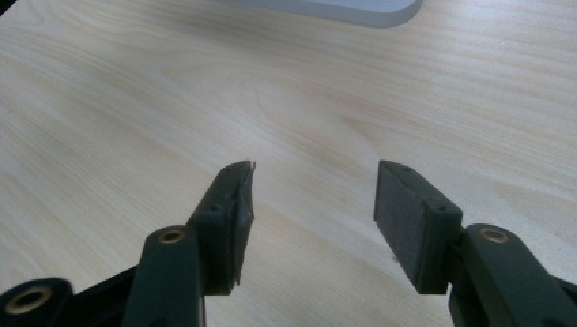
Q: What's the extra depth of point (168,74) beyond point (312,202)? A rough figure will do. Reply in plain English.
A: Depth difference is 0.07 m.
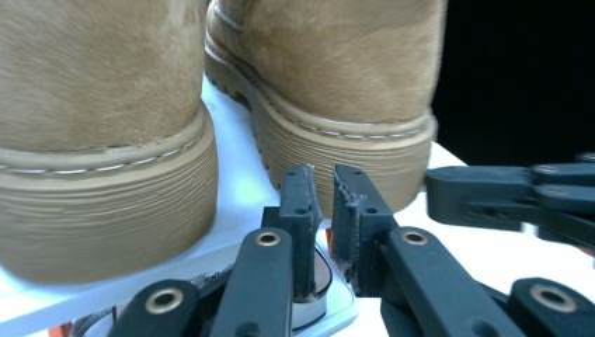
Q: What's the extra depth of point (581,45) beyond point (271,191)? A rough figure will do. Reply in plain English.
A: Depth difference is 0.71 m.
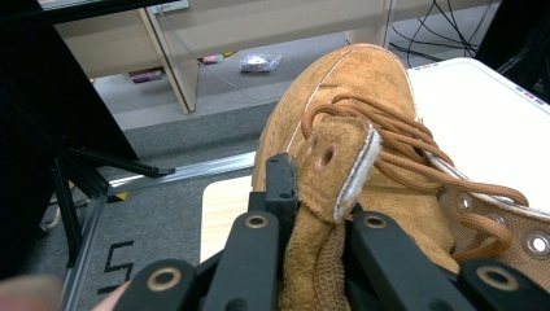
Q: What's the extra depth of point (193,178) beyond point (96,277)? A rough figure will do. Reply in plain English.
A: Depth difference is 0.29 m.
